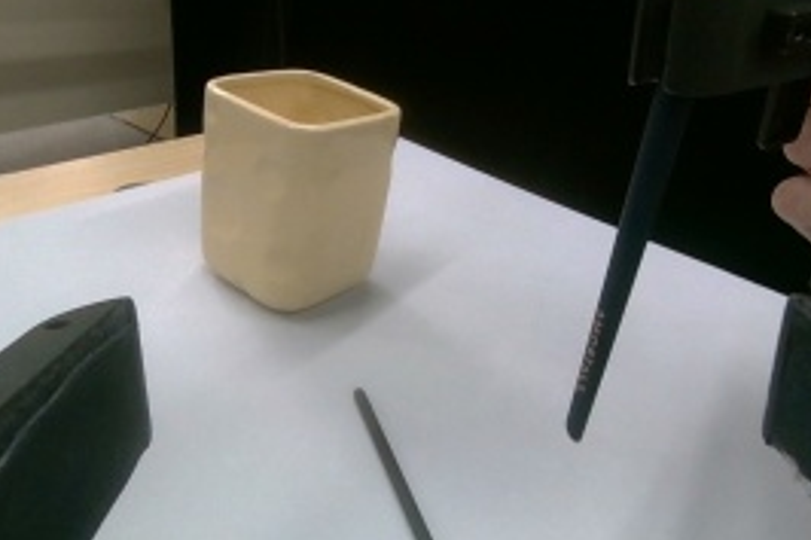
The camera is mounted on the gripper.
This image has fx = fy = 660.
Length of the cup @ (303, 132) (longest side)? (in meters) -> 0.138 m
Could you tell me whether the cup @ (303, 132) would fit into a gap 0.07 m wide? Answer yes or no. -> no
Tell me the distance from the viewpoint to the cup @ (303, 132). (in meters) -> 0.305 m
